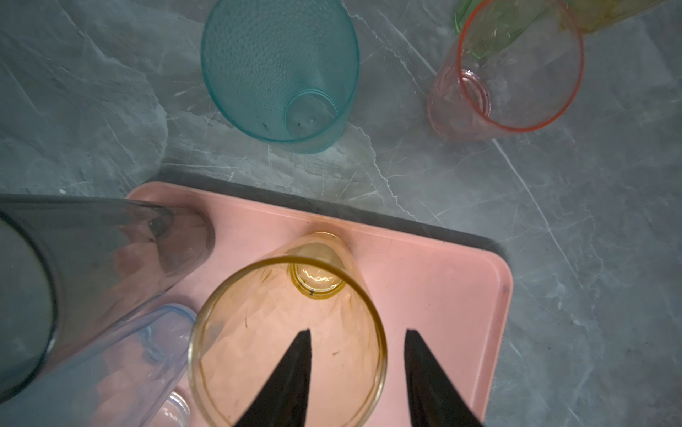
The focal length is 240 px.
### What is the fingertip distance to the tray at [425, 277]?
17.0cm from the fingertips.

